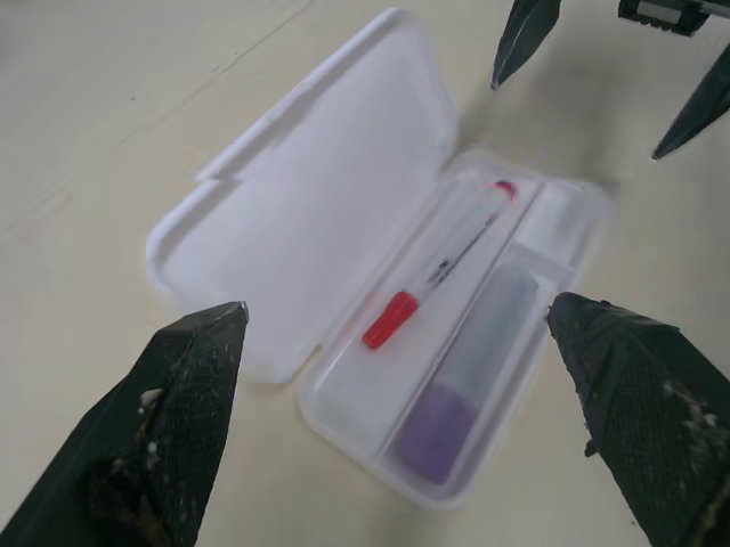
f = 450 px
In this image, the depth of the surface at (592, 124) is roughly 29.0 centimeters.
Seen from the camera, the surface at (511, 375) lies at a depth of 21.5 centimeters.
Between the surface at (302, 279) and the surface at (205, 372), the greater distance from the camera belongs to the surface at (302, 279).
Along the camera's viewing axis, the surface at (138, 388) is 6.5 centimeters out.
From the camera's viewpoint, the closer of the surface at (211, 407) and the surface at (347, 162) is the surface at (211, 407).
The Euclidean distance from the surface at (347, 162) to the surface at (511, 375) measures 12.9 centimeters.
